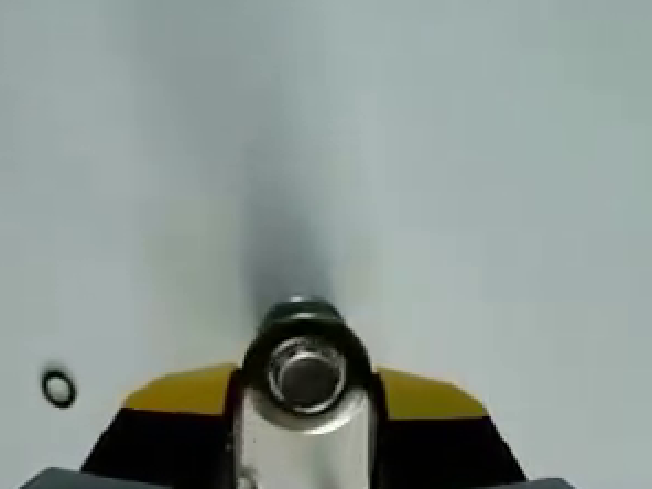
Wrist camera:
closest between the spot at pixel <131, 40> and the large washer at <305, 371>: The large washer at <305, 371>
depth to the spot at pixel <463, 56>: 20cm
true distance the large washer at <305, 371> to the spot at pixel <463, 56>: 16cm
